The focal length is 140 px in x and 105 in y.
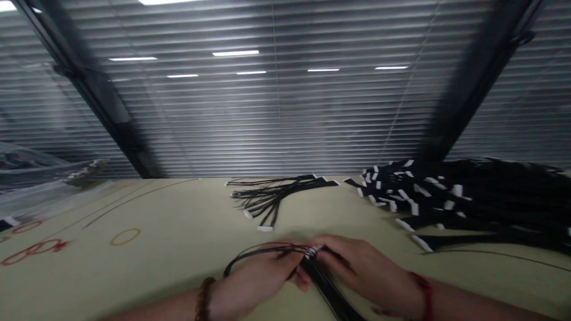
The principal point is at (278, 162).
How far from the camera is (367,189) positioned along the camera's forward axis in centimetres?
38.7

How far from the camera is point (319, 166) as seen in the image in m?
0.56

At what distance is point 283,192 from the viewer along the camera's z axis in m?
0.42

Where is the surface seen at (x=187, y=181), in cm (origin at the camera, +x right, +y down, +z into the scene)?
(-33.3, 9.4, 52.0)

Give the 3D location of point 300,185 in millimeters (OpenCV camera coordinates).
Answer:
(72, 101, 458)

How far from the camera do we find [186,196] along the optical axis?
1.363ft

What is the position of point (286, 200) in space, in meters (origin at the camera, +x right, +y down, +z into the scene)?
(0.023, 0.139, 0.382)

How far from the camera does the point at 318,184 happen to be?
1.506 feet

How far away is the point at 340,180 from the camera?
1.582 feet

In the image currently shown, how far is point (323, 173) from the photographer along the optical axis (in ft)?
1.73

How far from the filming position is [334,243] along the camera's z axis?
19.2cm

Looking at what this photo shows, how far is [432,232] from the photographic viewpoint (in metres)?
0.27
